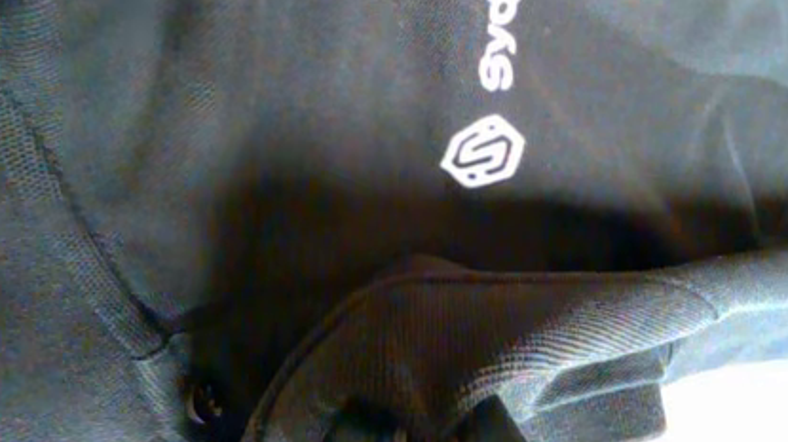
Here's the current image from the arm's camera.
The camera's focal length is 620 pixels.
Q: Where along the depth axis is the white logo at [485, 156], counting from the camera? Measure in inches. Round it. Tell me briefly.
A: Looking through the camera, the white logo at [485, 156] is about 7 in away.
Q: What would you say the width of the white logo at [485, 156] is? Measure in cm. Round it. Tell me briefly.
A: The white logo at [485, 156] is roughly 2 cm across.
